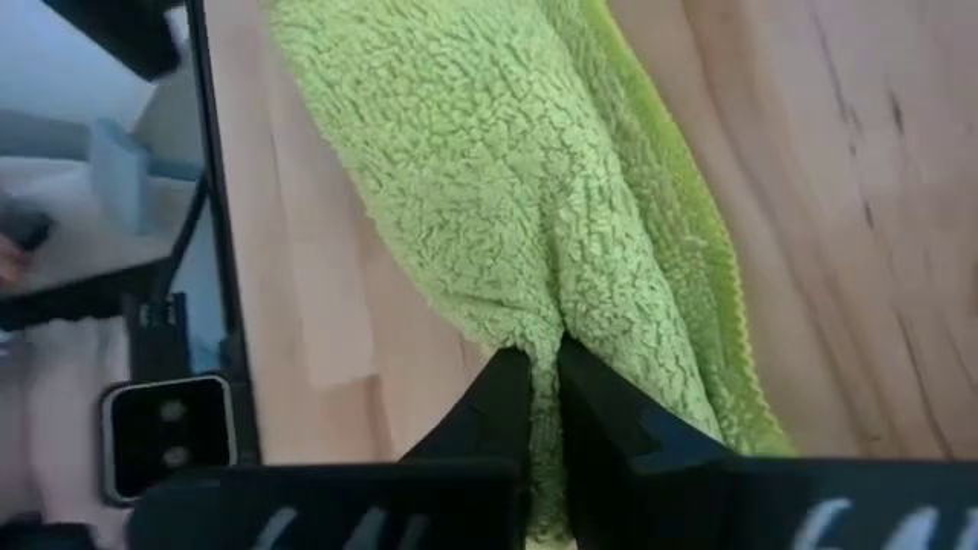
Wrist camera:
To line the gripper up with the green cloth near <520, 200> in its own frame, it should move 0.5 centimeters to the left and 3.3 centimeters up.
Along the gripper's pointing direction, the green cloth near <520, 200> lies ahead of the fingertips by 1.2 centimeters.
